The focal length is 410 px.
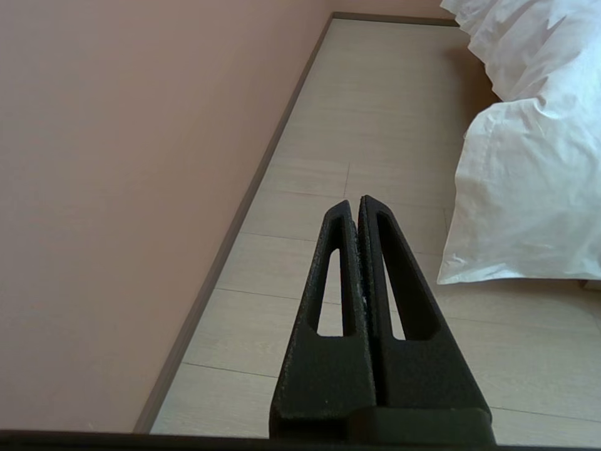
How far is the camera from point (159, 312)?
719 mm

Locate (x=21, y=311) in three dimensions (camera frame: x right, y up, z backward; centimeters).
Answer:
(-27.8, -8.6, -42.1)

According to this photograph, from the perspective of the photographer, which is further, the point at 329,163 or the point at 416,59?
the point at 416,59

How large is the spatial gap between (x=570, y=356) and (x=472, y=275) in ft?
0.848

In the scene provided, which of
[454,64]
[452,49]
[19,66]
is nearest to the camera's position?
[19,66]

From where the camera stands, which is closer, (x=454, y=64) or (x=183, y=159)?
(x=183, y=159)

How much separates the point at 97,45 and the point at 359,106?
1309 mm

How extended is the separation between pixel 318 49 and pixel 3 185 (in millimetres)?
2086

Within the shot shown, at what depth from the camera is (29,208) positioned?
0.418 meters

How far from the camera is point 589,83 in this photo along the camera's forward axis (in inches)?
23.54

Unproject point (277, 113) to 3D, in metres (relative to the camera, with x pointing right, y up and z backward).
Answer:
(-0.076, 0.389, -1.437)

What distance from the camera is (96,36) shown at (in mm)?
486

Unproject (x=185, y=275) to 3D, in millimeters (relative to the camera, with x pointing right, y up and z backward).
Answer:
(-221, -98, -808)

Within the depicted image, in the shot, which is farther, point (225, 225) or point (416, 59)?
point (416, 59)

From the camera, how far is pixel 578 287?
3.044 ft

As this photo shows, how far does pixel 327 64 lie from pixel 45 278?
1.872m

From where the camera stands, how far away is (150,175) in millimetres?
640

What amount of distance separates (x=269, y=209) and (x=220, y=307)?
354 millimetres

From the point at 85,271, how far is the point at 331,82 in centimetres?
158.5

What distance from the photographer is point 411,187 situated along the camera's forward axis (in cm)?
124.9

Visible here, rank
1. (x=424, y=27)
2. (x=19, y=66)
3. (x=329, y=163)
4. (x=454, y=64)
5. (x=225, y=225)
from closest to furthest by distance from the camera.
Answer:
1. (x=19, y=66)
2. (x=225, y=225)
3. (x=329, y=163)
4. (x=454, y=64)
5. (x=424, y=27)

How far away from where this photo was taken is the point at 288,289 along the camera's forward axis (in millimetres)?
948

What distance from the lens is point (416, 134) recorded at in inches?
59.34
